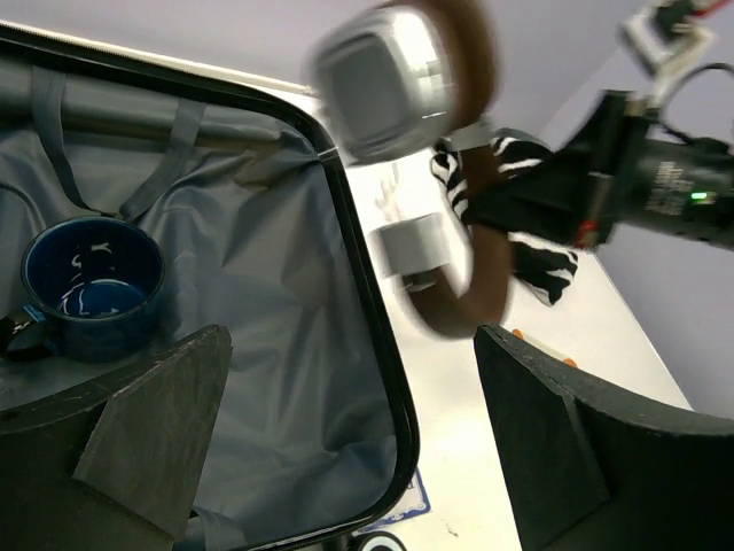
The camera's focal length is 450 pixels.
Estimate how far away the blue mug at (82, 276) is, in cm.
34.3
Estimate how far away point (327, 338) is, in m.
0.408
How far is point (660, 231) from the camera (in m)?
0.281
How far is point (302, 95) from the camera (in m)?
0.708
